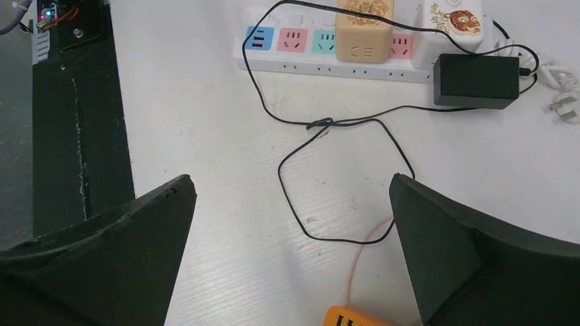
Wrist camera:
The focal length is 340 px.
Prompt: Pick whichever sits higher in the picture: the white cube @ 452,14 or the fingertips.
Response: The white cube @ 452,14

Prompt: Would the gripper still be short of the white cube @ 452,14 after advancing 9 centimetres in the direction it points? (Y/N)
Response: Y

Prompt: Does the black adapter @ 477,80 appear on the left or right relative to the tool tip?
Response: Right

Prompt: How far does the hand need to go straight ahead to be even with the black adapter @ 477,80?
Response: 16.9 centimetres

